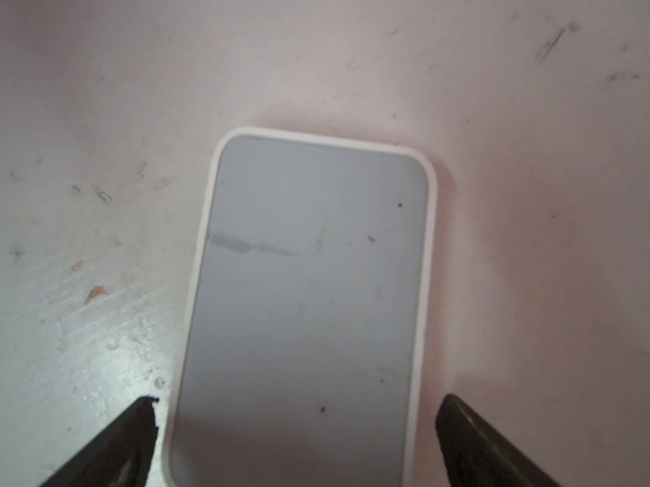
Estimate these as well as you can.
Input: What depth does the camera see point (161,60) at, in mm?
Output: 115mm
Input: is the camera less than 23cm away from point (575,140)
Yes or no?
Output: yes
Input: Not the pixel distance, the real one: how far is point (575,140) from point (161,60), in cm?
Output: 16.4cm
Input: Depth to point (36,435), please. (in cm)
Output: 9.5cm
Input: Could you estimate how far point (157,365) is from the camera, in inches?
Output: 4.0in
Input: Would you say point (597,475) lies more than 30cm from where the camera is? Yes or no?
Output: no
